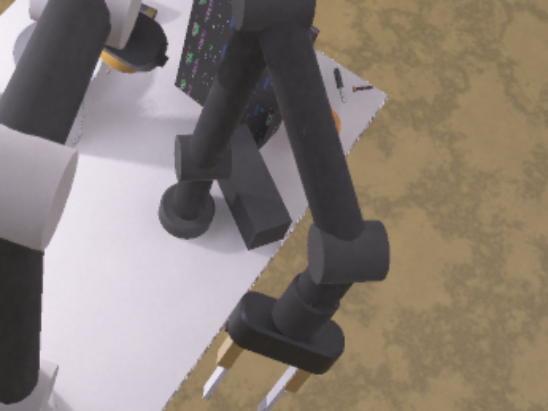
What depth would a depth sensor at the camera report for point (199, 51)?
~1.61 metres
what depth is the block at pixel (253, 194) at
~1.60 metres
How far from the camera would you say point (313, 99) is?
~1.05 metres
